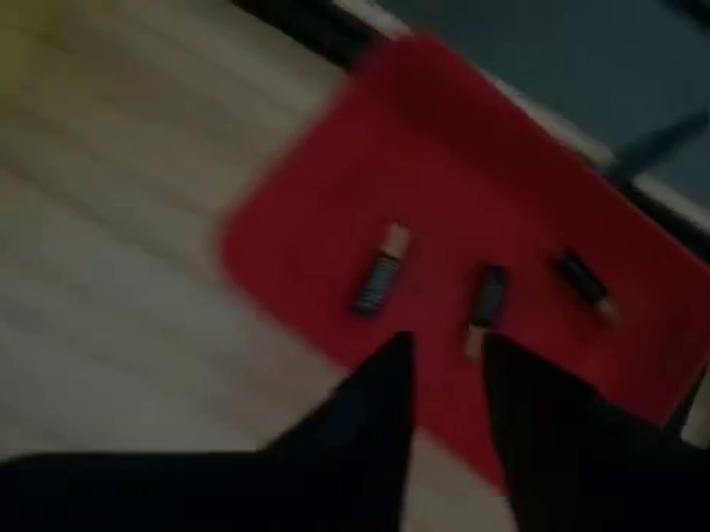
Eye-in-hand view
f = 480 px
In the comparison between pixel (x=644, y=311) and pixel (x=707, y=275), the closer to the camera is pixel (x=707, y=275).
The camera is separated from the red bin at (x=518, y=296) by 24 cm.
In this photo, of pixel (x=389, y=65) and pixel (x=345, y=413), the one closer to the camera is pixel (x=345, y=413).
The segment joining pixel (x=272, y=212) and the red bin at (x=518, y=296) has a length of 13 cm.
